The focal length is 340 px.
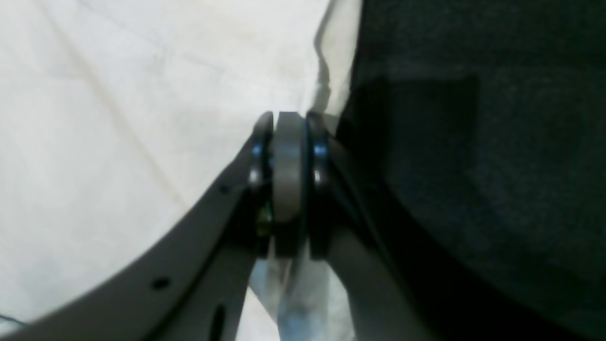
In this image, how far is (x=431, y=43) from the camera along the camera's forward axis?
0.114 m

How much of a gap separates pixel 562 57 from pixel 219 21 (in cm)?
11.7

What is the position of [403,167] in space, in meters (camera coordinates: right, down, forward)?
(0.038, -0.001, 0.128)

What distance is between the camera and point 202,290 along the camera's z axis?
0.196 ft

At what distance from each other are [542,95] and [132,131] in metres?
0.161

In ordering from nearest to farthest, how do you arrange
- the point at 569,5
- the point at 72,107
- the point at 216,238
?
the point at 216,238 → the point at 569,5 → the point at 72,107

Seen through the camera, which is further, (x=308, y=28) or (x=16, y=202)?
(x=16, y=202)

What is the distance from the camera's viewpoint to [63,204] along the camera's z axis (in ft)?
0.579

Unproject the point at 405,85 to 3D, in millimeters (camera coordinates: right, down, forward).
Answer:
(36, -30, 119)

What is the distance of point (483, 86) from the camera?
0.114 m

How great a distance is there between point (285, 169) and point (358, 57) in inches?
2.23

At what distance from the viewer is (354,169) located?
0.088m

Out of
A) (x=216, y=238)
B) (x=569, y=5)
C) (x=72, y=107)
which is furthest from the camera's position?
(x=72, y=107)

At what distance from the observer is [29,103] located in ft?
0.532

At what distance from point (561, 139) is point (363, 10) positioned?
79mm

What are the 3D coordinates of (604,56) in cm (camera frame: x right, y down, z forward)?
(9.2, -3.5, 10.4)

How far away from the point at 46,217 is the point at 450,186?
8.02 inches

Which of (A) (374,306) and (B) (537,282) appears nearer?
(A) (374,306)

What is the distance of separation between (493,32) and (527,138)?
3.7 cm

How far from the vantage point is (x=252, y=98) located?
0.134 m

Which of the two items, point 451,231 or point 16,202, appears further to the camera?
point 16,202

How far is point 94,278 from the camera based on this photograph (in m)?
0.188

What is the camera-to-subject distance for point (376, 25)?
0.380 feet
